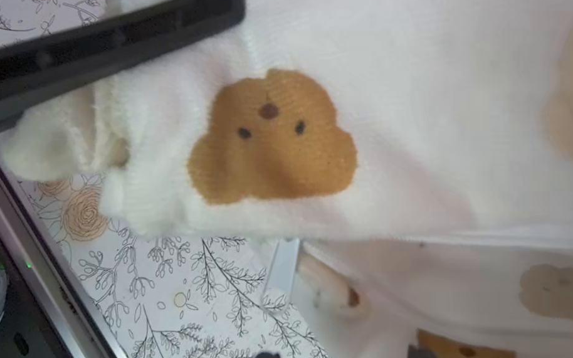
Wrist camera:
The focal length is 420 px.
- What's the distance to point (350, 180) from the camera position? Answer in cm.
= 10.1
- distance camera point (514, 155)
Answer in cm.
= 9.3
- Check: point (303, 67) nearer than 5.8 cm to camera? Answer yes or no.
= no
